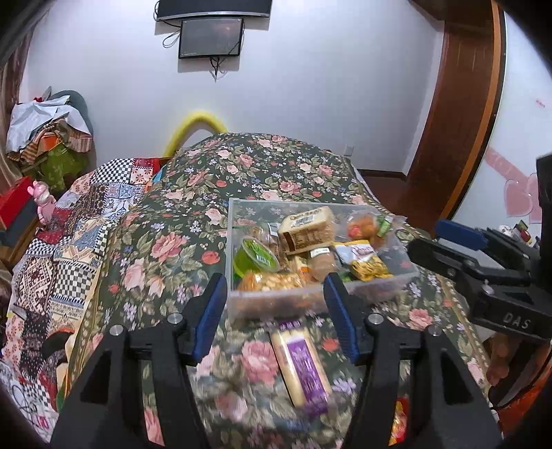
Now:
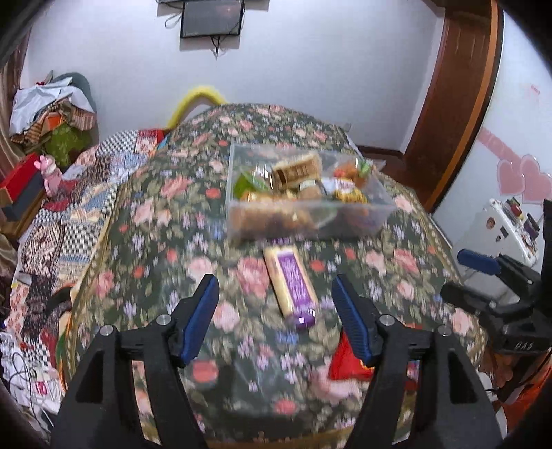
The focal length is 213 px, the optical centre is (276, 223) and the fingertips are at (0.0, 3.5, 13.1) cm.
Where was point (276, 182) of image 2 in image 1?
[283, 247]
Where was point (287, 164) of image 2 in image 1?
[296, 226]
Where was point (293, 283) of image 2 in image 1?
[304, 374]
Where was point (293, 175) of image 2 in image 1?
[303, 240]
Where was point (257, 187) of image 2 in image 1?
[261, 264]
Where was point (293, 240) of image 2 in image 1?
[303, 319]
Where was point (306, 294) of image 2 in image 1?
[318, 385]
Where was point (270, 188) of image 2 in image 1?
[276, 256]
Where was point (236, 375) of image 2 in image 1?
out of view
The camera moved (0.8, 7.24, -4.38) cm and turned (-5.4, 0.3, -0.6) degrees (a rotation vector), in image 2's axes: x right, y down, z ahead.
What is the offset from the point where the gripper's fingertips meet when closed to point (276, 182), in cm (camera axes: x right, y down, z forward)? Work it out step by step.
Match in image 1: (283, 247)
Lens distortion: small
With the camera's turn undone = (283, 247) rotated by (5.4, -0.3, 0.6) degrees = (282, 227)
Shift in y = 227 - 182 = 45 px
Pixels from centre = 227 - 223 = 4 px
Depth = (focal length * move down - pixels from centre * move ahead) / shift = (213 * 7.24 - 4 * (-4.38)) / 45 = (1542.12 - (-17.52)) / 45 = 1559.64 / 45 = 34.7 cm
Right of the camera: about -0.1 cm
Down from the camera: about -6.8 cm
Offset = (right, down, depth) - fingertips = (-0.1, -6.8, 34.7) - (0.0, 3.5, 13.1) = (-0.1, -10.3, 21.6) cm
Between the fingers? no
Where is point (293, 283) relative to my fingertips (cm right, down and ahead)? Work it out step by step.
Match in image 1: (304, 374)
Lens distortion: too large to triangulate
Depth by eye: about 23.9 cm
Right of the camera: about 1.9 cm
Down from the camera: about 7.0 cm
Offset = (right, down, depth) - fingertips = (1.9, 7.0, 23.9) - (0.0, 3.5, 13.1) = (1.9, 3.5, 10.8) cm
Between the fingers? no
